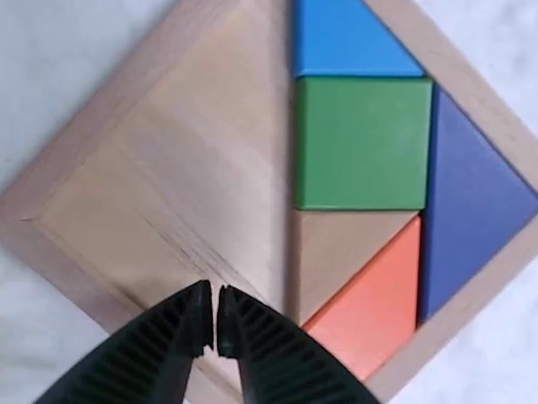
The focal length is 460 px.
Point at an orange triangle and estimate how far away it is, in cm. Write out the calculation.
Pixel: (373, 307)
Opposite edges: (359, 271), (414, 329)
Apparent size = √((414 − 359)² + (329 − 271)²) = 80 px
Real size ≈ 2.4 cm
Distance from the camera = focal length × real size / apparent size = 460 × 2.4 / 80 = 13.8 cm
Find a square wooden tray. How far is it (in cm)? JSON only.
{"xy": [152, 157], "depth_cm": 12.9}
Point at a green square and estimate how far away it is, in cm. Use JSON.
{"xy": [362, 143], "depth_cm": 12.5}
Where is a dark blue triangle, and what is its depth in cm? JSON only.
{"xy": [471, 203], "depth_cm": 13.0}
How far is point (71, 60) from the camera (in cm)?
12.6
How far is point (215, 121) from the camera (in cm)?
12.9
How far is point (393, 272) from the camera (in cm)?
13.1
